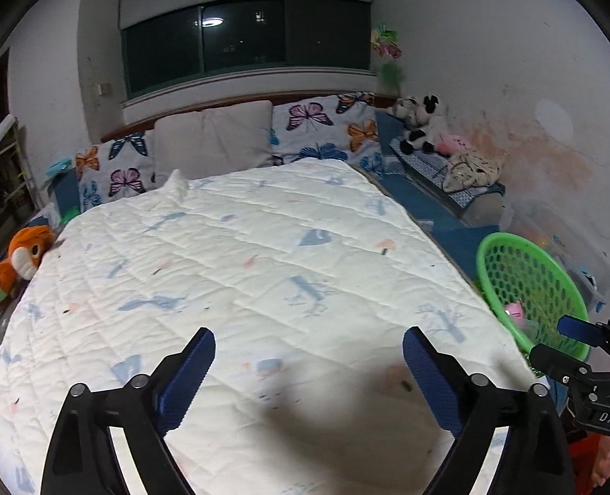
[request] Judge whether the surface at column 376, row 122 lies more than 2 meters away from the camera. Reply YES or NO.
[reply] NO.
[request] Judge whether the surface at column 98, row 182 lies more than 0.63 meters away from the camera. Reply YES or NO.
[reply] YES.
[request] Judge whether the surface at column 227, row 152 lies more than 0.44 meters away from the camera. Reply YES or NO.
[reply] YES.
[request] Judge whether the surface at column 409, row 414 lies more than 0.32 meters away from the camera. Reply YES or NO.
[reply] NO.
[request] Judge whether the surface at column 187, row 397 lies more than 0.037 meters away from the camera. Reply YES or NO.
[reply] YES.
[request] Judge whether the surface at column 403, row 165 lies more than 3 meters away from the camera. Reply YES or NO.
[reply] NO.
